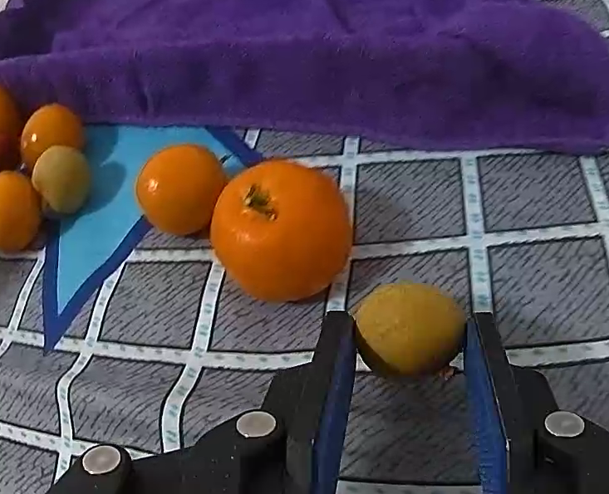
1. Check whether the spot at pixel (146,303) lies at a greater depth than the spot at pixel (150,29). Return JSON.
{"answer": false}
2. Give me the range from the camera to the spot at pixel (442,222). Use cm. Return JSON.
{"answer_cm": 15.9}
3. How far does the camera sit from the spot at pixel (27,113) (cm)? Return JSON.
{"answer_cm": 24.9}
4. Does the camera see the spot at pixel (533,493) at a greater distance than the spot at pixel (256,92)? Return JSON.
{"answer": false}
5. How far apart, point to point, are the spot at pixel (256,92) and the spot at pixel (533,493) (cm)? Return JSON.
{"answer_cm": 16.9}
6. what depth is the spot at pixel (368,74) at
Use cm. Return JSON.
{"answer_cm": 16.8}
